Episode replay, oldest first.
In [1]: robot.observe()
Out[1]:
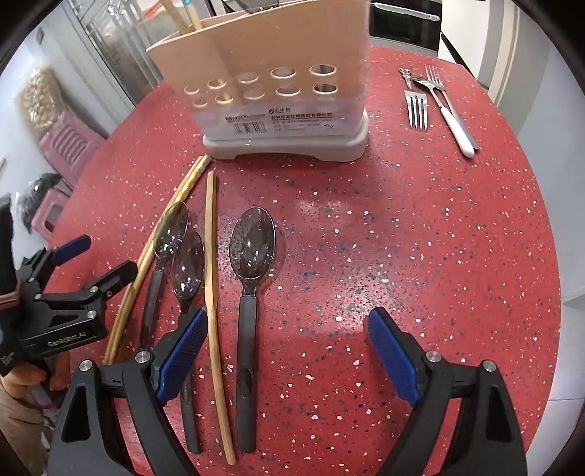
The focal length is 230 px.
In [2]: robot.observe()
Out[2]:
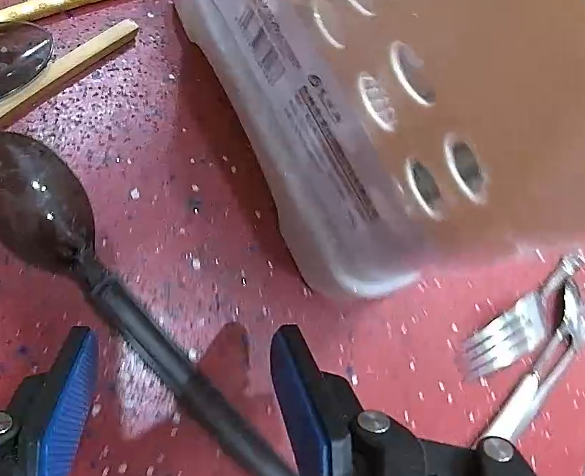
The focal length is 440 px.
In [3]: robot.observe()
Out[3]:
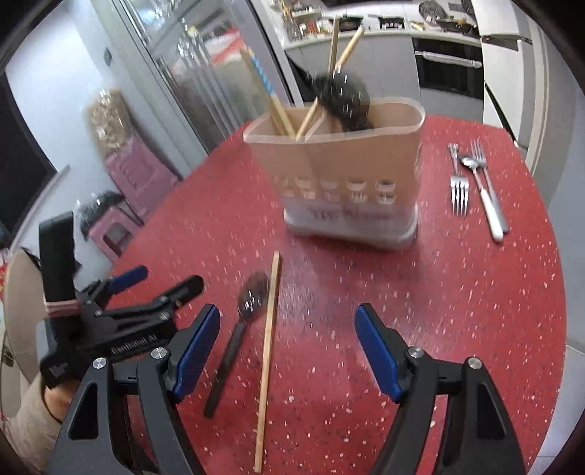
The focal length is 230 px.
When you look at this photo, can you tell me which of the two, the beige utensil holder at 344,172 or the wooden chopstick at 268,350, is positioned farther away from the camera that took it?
the wooden chopstick
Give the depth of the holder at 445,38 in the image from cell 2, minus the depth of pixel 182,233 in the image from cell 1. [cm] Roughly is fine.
-9 centimetres
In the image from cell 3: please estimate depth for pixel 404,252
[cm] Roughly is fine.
21 centimetres
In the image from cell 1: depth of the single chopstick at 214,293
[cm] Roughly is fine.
15 centimetres
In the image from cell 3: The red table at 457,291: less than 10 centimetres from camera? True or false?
false
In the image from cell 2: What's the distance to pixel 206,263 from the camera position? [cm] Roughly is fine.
14 centimetres
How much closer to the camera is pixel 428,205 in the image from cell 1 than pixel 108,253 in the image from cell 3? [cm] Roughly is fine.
105 centimetres
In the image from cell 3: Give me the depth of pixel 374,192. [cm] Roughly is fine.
17 centimetres
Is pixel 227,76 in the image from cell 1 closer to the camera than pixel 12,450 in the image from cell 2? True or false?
false
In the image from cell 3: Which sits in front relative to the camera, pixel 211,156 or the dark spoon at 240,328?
the dark spoon at 240,328
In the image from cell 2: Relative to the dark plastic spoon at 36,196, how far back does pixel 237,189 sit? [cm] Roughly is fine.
5 centimetres
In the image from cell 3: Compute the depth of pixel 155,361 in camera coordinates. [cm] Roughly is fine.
7 centimetres
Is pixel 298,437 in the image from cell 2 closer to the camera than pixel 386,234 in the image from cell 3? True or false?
true
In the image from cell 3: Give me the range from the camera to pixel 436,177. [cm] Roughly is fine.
26 centimetres
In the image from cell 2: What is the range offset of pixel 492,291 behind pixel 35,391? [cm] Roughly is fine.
13 centimetres
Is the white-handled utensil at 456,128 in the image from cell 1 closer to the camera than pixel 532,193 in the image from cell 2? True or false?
false
